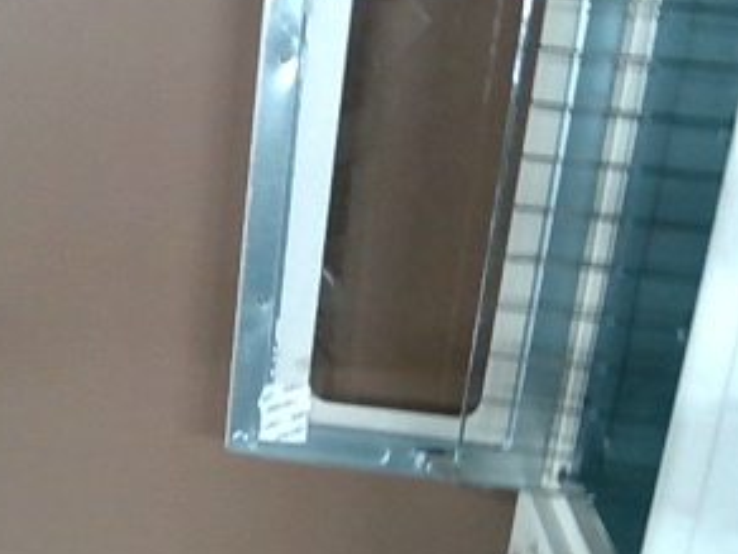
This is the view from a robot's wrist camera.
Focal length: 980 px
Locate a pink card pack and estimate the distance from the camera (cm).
Pink card pack not found.
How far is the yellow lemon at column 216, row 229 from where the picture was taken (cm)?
Not visible.
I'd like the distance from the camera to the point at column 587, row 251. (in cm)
48.0
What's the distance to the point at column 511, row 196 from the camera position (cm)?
50.4
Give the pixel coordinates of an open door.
column 286, row 193
